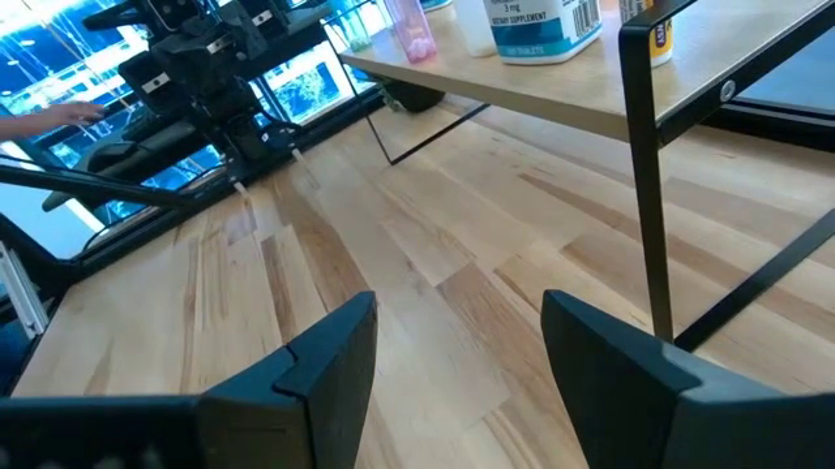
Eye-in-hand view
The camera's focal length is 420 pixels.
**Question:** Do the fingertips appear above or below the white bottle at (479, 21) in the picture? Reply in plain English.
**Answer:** The fingertips appear below the white bottle at (479, 21) in the picture.

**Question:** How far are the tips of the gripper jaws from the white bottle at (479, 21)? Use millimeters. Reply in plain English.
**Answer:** The gap is 210 mm.

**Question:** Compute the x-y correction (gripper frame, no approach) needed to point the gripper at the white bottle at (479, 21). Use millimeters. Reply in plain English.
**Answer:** It's 22 mm right and 88 mm up in the gripper's frame.

